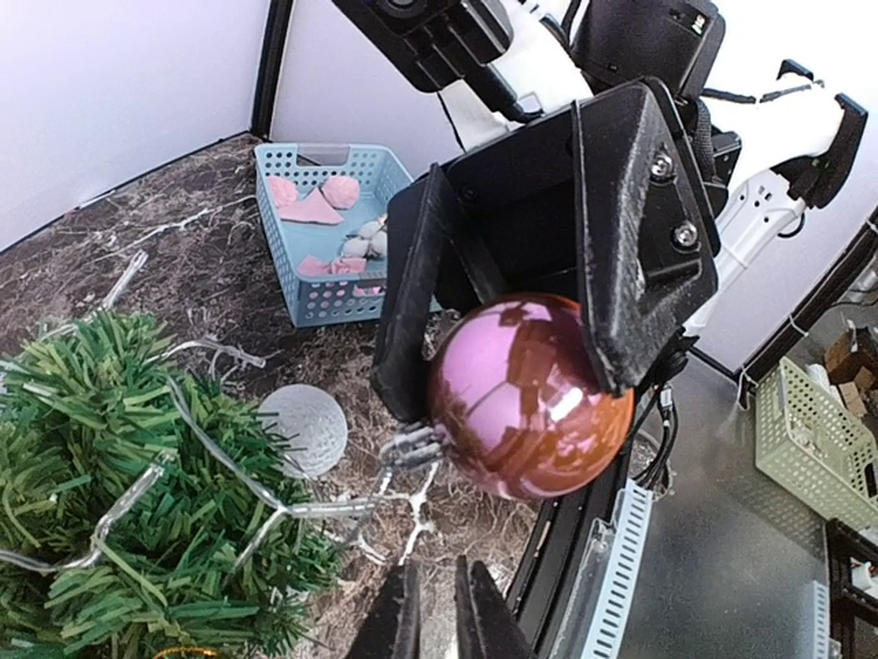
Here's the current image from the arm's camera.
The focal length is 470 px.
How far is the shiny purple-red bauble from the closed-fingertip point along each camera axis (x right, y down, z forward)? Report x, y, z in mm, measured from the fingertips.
(17, -36, -4)
